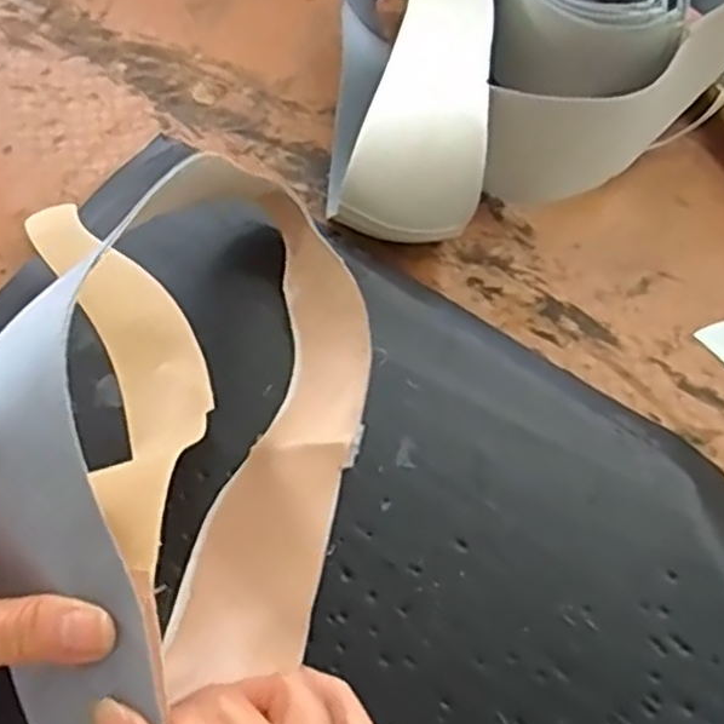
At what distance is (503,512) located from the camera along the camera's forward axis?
388 millimetres

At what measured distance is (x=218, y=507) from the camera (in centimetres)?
35.7

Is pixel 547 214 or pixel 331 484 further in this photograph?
pixel 547 214

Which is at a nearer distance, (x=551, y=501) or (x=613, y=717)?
(x=613, y=717)

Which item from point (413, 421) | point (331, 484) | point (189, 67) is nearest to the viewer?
point (331, 484)

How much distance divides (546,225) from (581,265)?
0.031 metres

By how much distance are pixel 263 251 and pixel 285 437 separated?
113mm

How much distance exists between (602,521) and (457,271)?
0.149 meters

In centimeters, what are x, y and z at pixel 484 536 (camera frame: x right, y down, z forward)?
(5.4, 7.9, 38.0)

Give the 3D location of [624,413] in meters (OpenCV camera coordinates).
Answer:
(0.125, 0.024, 0.410)

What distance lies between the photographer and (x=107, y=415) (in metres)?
0.374

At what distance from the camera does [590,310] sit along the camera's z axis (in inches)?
18.02

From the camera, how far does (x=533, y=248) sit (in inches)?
18.49

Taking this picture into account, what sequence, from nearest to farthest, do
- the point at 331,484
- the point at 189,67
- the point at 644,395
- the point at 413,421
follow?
the point at 331,484
the point at 413,421
the point at 644,395
the point at 189,67

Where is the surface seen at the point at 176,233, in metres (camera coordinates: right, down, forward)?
(-0.098, -0.068, 0.417)

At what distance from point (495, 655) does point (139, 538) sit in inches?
6.54

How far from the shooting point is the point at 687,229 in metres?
0.489

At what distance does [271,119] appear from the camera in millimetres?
484

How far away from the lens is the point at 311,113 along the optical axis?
491 millimetres

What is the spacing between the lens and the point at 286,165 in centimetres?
47.1

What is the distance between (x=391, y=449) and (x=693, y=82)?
0.929 ft

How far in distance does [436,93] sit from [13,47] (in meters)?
0.262

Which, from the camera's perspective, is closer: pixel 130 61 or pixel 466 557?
pixel 466 557
